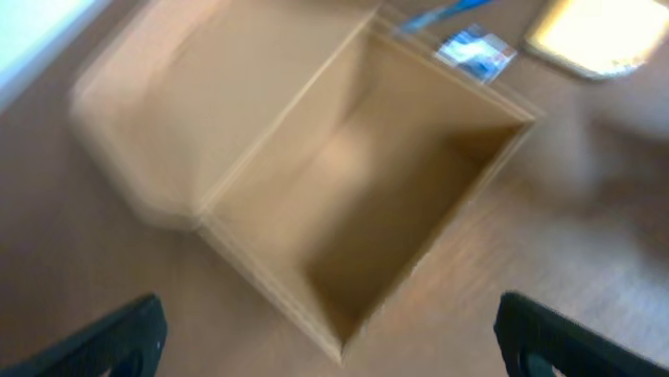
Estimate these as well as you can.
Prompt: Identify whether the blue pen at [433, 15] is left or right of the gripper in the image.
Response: right

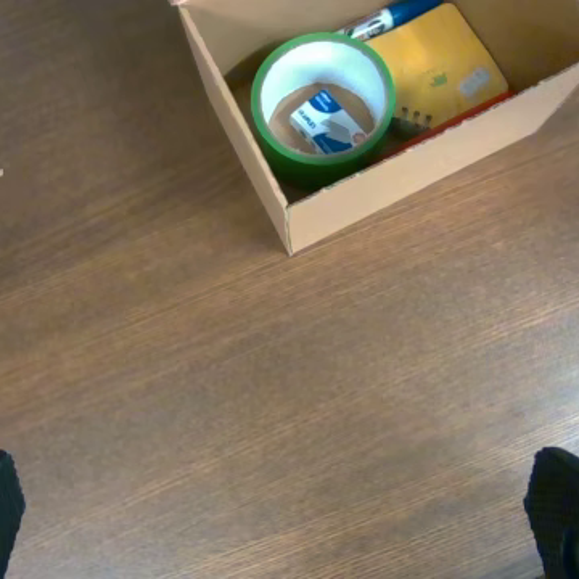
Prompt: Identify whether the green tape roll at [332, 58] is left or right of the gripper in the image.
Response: right

